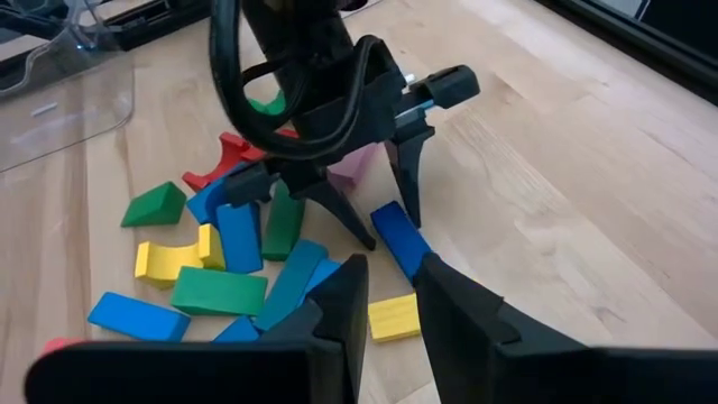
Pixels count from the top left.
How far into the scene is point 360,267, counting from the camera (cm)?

9.3 centimetres

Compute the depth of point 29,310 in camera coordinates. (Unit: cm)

30.5 centimetres

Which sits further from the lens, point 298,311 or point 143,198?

Point 143,198

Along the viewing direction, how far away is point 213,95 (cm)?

42.2 centimetres

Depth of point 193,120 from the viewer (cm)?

40.5 centimetres

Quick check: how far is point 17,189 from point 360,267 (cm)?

48.1 centimetres

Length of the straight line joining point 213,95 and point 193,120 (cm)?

4.0 centimetres

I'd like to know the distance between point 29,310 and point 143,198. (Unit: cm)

12.7 centimetres

